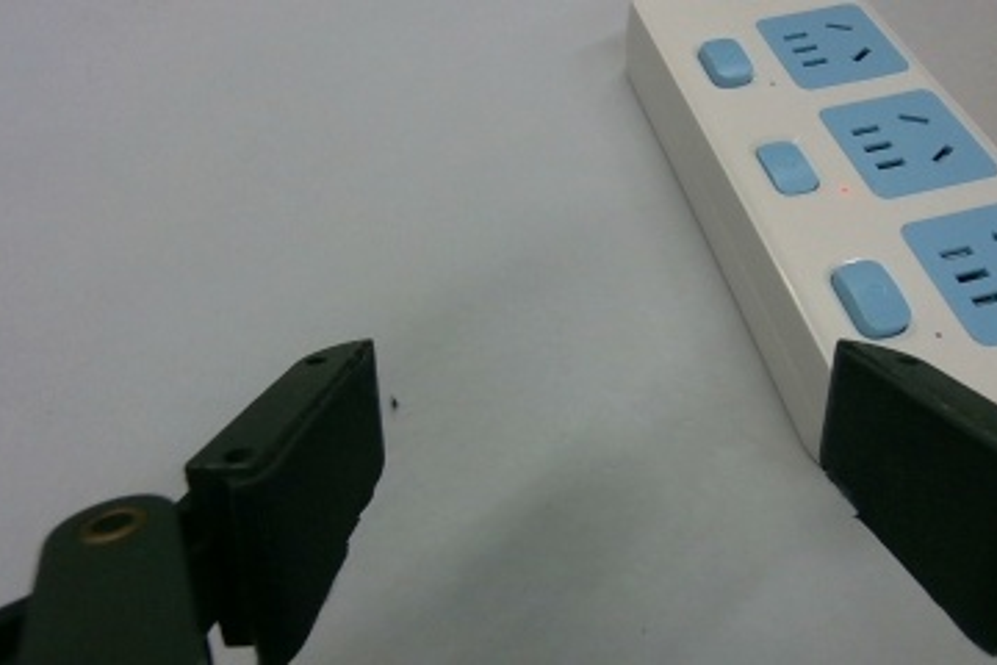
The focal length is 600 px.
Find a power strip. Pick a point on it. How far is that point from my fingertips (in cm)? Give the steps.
Where the fingertips would meet: at (608, 372), depth ≈ 11.4 cm
Power strip: at (887, 242), depth ≈ 14.1 cm
Ahead = object depth − fingertip depth = 14.1 − 11.4 = 2.7 cm
Right of the fingertips ≈ 6.9 cm
Down from the fingertips ≈ -2.9 cm
Distance = √(ahead² + right² + down²) = √(2.7² + 6.9² + (-2.9)²) = 8.0 cm
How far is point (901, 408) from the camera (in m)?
0.078
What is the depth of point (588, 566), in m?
0.133
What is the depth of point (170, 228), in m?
0.185
